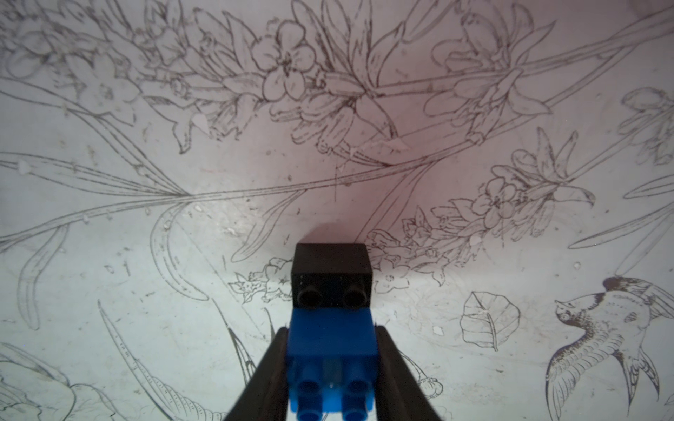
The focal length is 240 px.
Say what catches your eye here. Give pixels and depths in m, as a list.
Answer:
- black brick (332, 271): 0.092 m
- blue brick (330, 350): 0.079 m

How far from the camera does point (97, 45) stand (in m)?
0.076

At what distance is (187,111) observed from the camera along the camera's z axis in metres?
0.085

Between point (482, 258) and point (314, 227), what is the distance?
84mm

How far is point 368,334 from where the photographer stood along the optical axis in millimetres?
86

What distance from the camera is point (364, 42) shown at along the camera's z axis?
80 mm

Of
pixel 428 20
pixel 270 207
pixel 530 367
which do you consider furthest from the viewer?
pixel 530 367

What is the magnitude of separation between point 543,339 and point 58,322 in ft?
0.868

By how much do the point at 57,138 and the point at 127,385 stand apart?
0.432 ft

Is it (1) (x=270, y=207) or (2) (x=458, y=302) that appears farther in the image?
(2) (x=458, y=302)

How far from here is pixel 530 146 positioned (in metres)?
0.096

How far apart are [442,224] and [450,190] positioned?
0.015 m

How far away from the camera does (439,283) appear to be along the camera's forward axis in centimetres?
12.1

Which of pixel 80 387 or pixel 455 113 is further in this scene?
pixel 80 387

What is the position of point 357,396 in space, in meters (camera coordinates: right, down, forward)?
(0.009, 0.062, 0.082)

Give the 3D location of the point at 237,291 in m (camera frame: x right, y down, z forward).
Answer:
(-0.046, 0.039, 0.116)

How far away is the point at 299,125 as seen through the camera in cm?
8.8

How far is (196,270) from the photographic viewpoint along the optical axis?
0.110 meters
